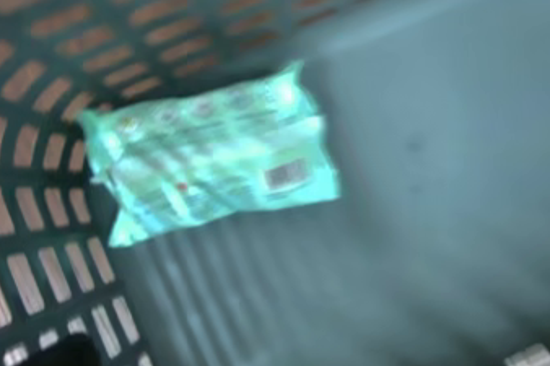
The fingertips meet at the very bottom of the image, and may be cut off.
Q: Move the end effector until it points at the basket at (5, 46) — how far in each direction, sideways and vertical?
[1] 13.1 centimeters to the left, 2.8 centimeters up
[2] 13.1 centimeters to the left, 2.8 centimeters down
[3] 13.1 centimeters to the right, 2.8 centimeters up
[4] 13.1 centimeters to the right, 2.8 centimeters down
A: 1
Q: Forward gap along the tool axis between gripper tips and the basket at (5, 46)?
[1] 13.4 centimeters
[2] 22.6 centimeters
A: 1
